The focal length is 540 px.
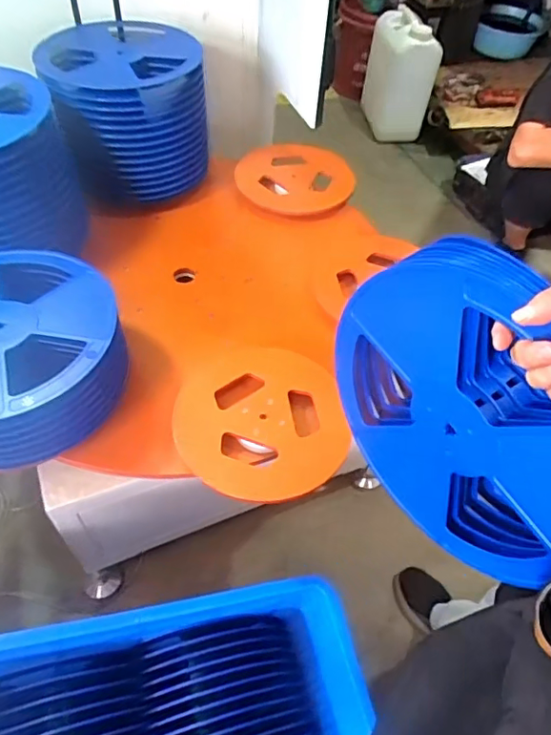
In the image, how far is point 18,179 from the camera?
940mm

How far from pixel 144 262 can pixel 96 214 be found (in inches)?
5.34

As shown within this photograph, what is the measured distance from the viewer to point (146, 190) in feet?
3.78

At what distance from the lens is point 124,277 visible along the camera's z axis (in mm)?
1082

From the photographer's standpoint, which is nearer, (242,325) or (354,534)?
(242,325)

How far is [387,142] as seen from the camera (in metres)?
2.37

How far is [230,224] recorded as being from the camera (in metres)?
1.18

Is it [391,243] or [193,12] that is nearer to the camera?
[391,243]

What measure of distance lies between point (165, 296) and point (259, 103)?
0.78 meters

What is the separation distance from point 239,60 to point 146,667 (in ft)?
4.55

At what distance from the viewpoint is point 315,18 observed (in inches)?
45.32

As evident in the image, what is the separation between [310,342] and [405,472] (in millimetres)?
366

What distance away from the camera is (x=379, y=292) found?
1.691 feet

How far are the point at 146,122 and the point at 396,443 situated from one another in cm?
82.5

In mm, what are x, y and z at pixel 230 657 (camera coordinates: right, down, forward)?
(-68, 434, 814)

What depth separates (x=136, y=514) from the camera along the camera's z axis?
1009 millimetres

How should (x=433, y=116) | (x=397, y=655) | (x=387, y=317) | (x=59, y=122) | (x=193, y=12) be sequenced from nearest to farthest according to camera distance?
1. (x=387, y=317)
2. (x=59, y=122)
3. (x=397, y=655)
4. (x=193, y=12)
5. (x=433, y=116)

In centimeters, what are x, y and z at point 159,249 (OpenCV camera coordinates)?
(-24.2, -24.6, 113.2)

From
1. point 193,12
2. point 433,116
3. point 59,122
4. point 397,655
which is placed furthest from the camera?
point 433,116

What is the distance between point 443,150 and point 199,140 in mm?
1513

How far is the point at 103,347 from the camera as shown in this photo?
75.6 cm

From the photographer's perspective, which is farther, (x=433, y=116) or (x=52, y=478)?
(x=433, y=116)

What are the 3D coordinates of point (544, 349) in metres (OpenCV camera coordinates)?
(0.190, -0.012, 0.382)
